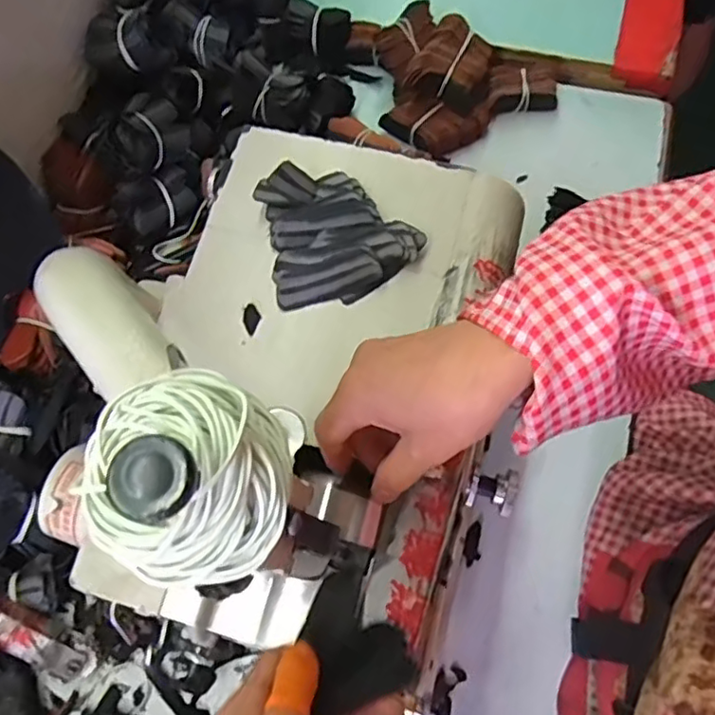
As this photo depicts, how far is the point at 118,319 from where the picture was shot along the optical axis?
0.992 feet

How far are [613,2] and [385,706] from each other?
660mm

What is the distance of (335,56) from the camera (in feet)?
2.10

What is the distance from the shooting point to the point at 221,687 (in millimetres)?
487

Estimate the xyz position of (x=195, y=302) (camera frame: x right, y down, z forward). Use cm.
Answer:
(-11.1, -3.8, 42.6)

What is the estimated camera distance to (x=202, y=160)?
0.60 meters

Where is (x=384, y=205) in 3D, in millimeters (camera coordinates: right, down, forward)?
(19, -107, 437)

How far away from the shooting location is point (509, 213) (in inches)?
17.60

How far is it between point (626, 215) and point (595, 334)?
3.76 inches

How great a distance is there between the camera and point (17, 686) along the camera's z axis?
1.538 feet

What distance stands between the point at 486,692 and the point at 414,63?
0.54 metres

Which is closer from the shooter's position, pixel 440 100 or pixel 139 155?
pixel 139 155

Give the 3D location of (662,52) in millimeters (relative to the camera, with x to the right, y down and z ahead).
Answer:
(306, -306, 626)

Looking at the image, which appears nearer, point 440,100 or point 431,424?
point 431,424

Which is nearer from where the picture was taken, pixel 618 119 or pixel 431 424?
pixel 431 424

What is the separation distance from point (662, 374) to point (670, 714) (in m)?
0.17

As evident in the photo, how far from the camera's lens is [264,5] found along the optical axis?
2.055 ft

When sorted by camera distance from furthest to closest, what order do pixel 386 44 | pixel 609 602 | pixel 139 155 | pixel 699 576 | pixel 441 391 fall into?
pixel 386 44, pixel 139 155, pixel 609 602, pixel 699 576, pixel 441 391

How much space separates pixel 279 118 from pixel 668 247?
1.293 feet

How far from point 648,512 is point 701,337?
0.23 metres

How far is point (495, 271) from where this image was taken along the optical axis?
1.417 feet

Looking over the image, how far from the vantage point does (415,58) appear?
0.58 m

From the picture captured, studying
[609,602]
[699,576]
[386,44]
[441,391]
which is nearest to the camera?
[441,391]
